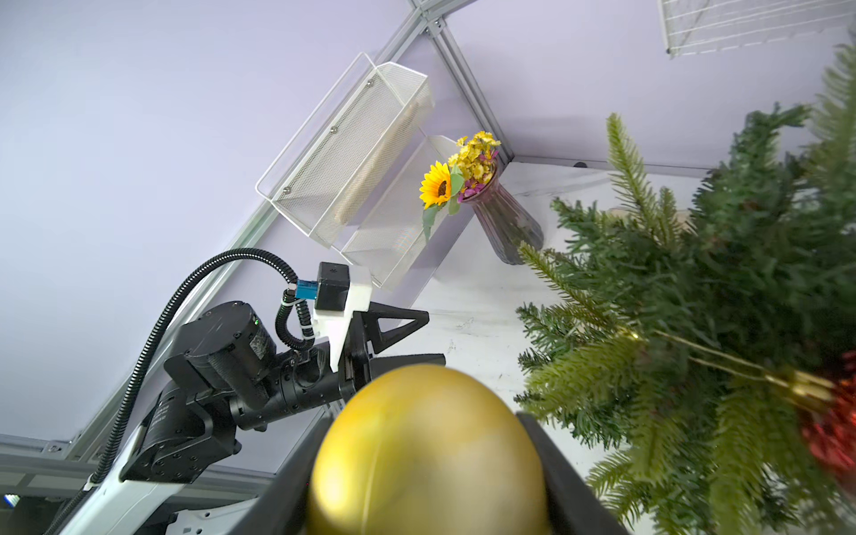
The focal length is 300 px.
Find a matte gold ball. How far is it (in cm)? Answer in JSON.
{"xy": [429, 463], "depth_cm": 6.4}
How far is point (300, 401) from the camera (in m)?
0.291
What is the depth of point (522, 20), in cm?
52.3
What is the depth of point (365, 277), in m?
0.266
